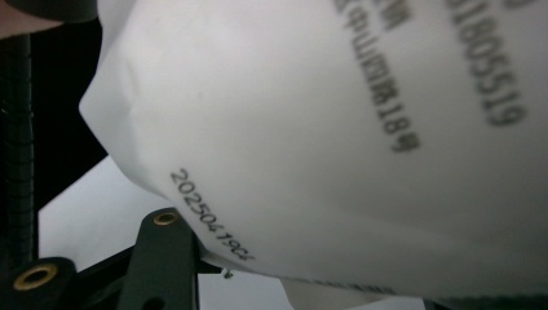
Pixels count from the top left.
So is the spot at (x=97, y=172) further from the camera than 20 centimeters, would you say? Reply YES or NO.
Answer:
YES.
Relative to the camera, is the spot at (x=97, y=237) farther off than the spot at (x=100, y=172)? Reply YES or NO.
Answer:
NO.
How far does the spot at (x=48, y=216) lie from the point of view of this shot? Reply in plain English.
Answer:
About 32.6 centimeters.
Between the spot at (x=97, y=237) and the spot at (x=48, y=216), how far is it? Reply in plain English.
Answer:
They're about 12.2 centimeters apart.
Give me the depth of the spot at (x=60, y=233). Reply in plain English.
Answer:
Roughly 28.9 centimeters from the viewpoint.
